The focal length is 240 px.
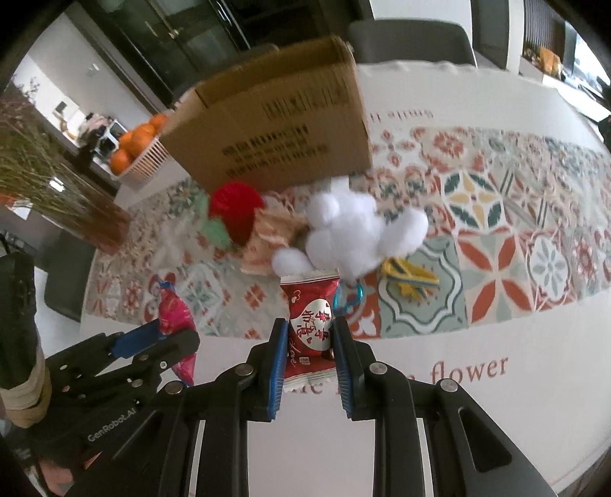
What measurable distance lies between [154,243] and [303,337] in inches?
15.58

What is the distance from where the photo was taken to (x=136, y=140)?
390mm

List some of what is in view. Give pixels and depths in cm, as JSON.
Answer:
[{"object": "small red sweet packet", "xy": [309, 325], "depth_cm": 11.6}]

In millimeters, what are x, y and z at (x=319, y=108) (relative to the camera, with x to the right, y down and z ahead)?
(10, -148, 190)

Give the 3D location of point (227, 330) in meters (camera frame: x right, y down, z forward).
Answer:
(-0.098, 0.080, 0.264)

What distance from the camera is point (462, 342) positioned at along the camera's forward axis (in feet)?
0.607

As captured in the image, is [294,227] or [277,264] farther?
[294,227]

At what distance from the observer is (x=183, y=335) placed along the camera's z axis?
5.52 inches

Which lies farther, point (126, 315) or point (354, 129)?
point (126, 315)

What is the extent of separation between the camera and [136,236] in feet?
1.343

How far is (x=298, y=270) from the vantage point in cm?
22.6

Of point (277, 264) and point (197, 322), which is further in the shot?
point (197, 322)

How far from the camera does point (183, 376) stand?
0.143 m

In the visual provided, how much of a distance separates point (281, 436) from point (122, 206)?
67.8 cm

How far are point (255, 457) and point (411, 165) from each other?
1.345ft

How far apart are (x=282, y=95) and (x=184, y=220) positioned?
11.07 inches

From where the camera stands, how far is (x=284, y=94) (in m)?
0.174

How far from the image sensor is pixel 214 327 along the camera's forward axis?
0.889 feet
